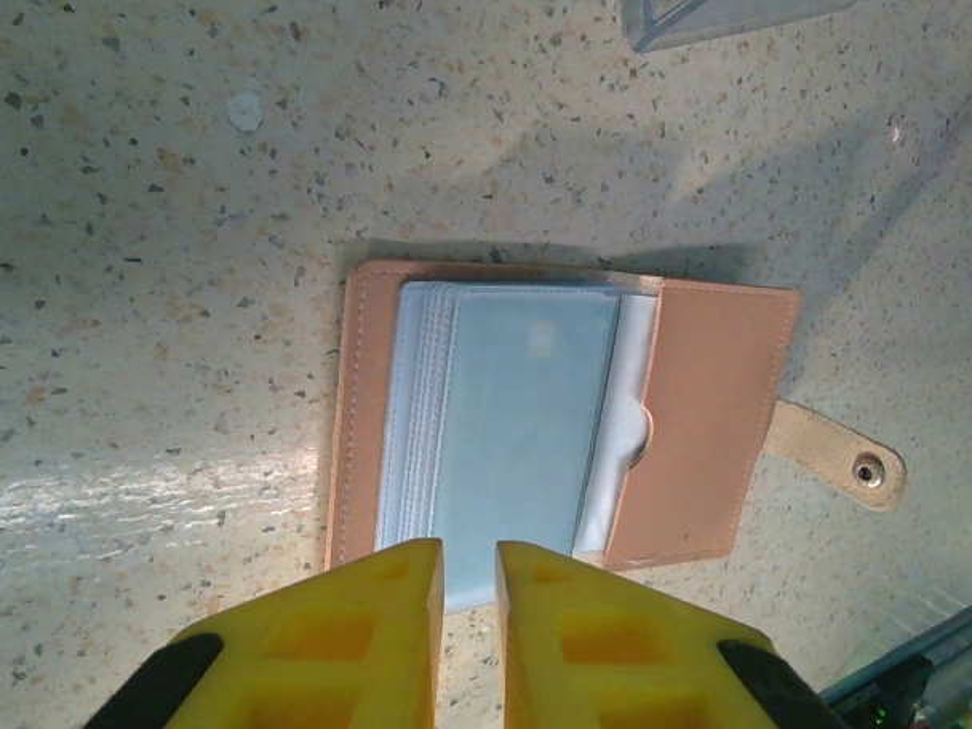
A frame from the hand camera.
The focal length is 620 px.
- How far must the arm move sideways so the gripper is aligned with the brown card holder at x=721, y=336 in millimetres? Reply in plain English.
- 83 millimeters right or so.
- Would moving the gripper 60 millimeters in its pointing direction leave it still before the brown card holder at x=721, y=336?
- yes
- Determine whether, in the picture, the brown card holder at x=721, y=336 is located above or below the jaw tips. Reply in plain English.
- The brown card holder at x=721, y=336 appears above the jaw tips in the picture.
